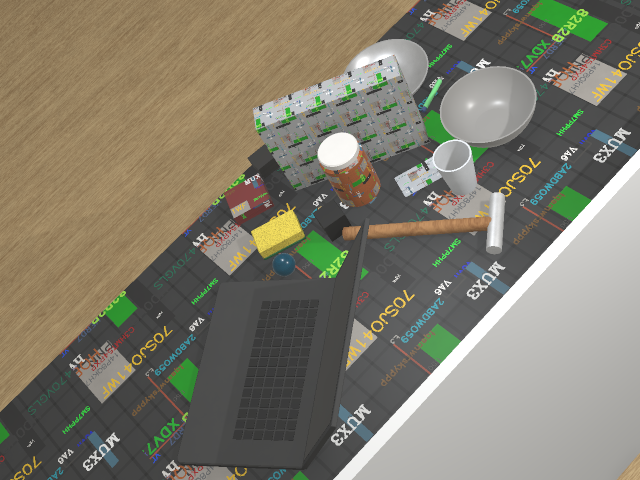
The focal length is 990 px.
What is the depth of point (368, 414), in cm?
161.1
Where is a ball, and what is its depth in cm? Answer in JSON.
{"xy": [283, 264], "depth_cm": 179.0}
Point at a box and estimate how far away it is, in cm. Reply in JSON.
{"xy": [342, 108], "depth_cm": 176.4}
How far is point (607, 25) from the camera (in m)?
1.870
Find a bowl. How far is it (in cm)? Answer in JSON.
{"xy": [488, 106], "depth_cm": 186.0}
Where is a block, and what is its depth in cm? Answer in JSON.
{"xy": [263, 161], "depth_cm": 195.6}
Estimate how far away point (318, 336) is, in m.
1.712
